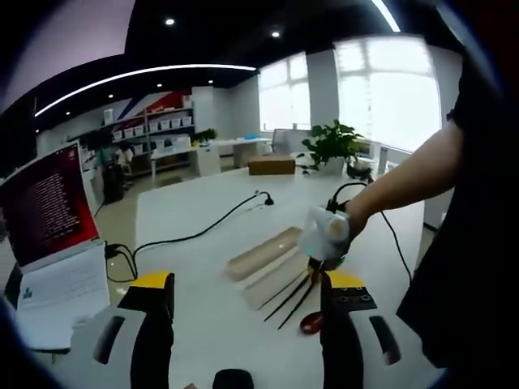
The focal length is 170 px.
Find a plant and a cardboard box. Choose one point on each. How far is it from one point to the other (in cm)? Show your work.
Plant: at (336, 141), depth ≈ 98.4 cm
Cardboard box: at (271, 164), depth ≈ 106.6 cm
Gap across the image ≈ 45.2 cm
Depth gap = 106.6 − 98.4 = 8.2 cm
Total distance = √(gap across the image² + depth gap²) = √(45.2² + 8.2²) = 45.9 cm
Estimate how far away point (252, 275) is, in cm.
36.9
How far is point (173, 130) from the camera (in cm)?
465.8
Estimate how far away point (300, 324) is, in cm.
23.2
